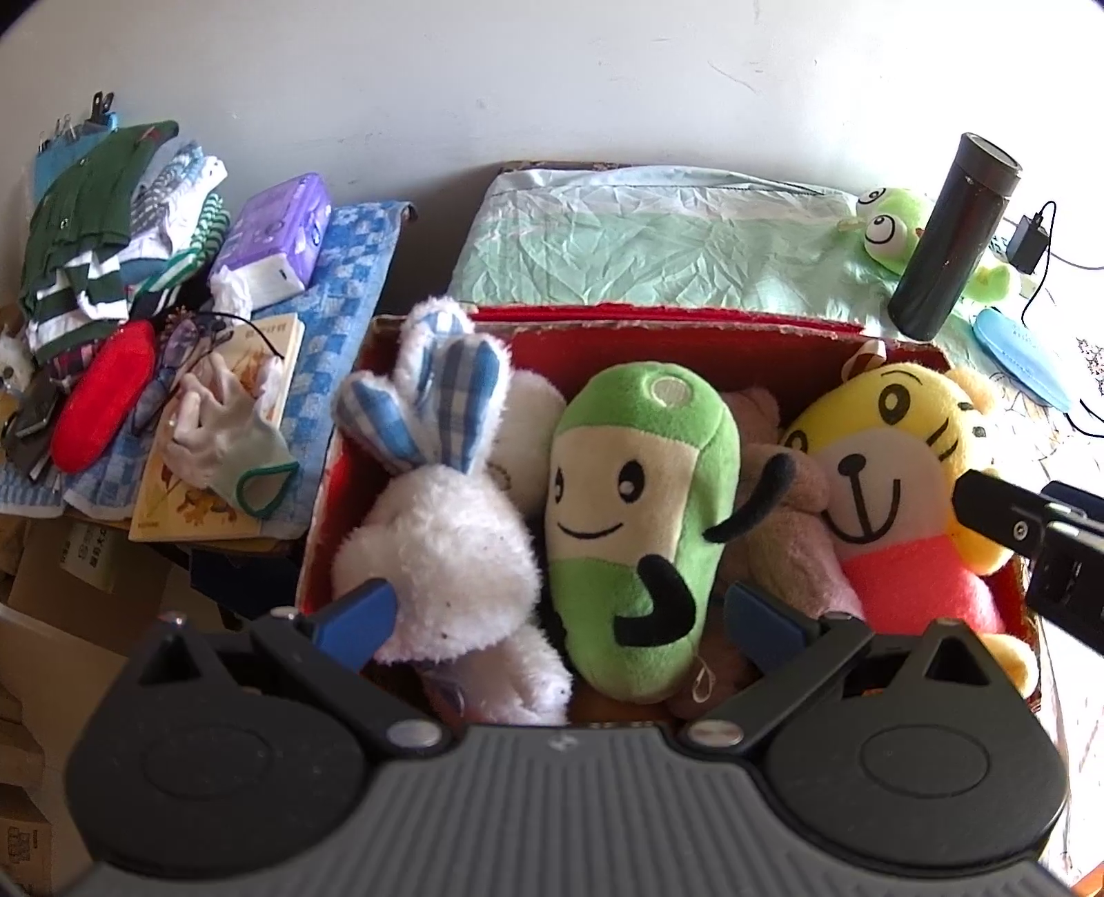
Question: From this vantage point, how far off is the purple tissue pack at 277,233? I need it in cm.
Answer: 40.6 centimetres

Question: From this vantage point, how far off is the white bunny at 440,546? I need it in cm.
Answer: 15.5 centimetres

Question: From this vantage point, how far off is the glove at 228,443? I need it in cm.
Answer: 32.2 centimetres

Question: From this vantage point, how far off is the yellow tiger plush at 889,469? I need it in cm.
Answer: 18.6 centimetres

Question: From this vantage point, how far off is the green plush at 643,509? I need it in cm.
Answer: 17.5 centimetres

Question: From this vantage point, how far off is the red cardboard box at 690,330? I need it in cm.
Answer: 22.5 centimetres

